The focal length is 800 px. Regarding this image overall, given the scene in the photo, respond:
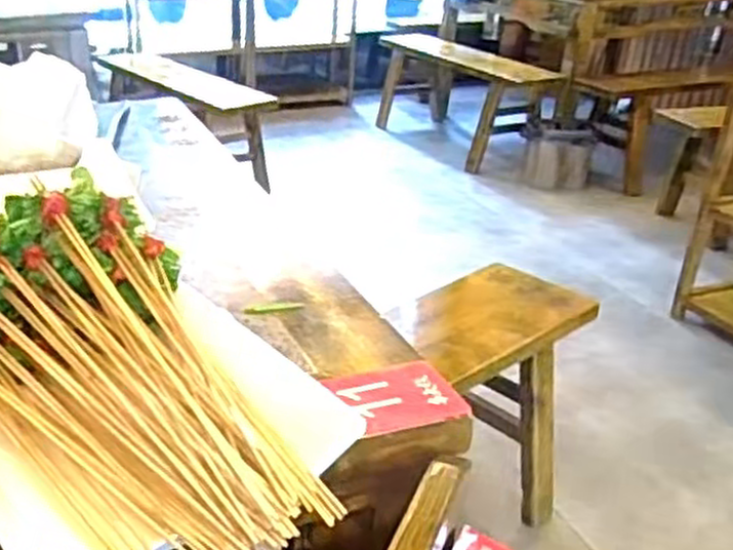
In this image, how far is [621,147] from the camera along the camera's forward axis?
284.2 cm

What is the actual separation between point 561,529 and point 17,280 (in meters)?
1.200

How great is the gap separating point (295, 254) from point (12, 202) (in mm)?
1646

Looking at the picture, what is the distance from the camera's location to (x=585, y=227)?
2.691m

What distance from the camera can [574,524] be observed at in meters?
1.531

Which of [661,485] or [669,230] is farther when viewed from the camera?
[669,230]

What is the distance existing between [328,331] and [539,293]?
833 mm

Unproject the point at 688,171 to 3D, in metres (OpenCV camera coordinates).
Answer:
(0.952, -0.303, 2.592)

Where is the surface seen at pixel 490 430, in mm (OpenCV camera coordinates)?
(235, 303, 1583)

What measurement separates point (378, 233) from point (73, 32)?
121.6 cm

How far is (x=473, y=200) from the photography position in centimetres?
290.8

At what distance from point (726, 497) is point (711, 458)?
0.370 feet

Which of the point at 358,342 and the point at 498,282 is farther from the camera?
the point at 498,282

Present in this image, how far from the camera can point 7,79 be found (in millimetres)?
1132

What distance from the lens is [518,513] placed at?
151.4cm

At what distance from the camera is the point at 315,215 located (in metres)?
2.717

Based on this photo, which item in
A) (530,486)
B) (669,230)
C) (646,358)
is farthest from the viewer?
(669,230)

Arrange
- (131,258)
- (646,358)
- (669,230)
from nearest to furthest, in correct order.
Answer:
(131,258) → (646,358) → (669,230)

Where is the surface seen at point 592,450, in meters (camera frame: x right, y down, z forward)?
(0.456, 0.365, 1.710)

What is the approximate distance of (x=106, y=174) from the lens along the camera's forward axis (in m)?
0.974

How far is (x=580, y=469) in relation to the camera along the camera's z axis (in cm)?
166.7

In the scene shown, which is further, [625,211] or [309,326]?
[625,211]

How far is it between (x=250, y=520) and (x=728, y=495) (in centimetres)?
135.5
